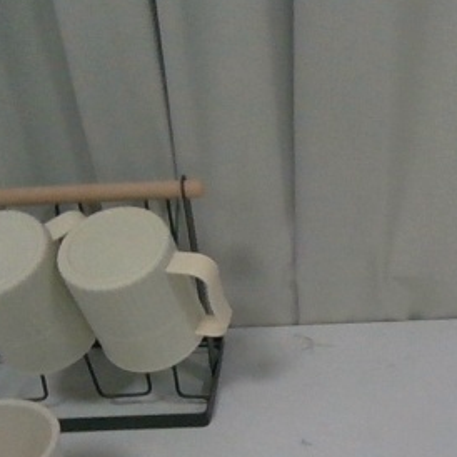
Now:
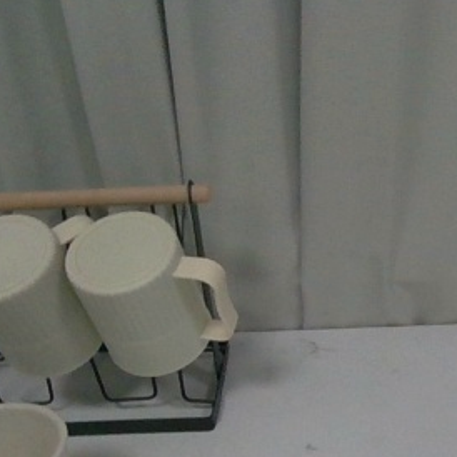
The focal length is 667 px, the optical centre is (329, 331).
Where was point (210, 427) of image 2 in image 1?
[205, 423]
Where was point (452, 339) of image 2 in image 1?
[448, 334]
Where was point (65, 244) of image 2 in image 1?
[58, 239]
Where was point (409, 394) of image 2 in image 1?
[404, 389]
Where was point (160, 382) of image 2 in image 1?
[155, 378]
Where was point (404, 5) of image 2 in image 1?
out of view
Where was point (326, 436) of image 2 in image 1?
[320, 431]
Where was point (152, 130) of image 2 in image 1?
[145, 126]
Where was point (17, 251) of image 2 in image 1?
[9, 246]
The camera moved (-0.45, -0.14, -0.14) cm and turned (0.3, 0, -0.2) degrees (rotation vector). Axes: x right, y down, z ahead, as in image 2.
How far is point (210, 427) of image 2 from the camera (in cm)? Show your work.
Same point in image 1: (205, 423)
Lens distortion: small
Corrected for the turn = (205, 423) rotated by (-0.3, 0, 0.2) degrees = (205, 426)
Parallax in x = 205 - 210 = -5 px, too small to triangulate
Estimated depth ~ 52.9 cm
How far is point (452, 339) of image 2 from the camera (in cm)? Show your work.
Same point in image 1: (448, 334)
Lens distortion: small
Corrected for the turn = (448, 334) rotated by (-0.3, 0, 0.2) degrees = (448, 338)
Parallax in x = 448 - 452 = -4 px, too small to triangulate
Estimated depth ~ 64.0 cm
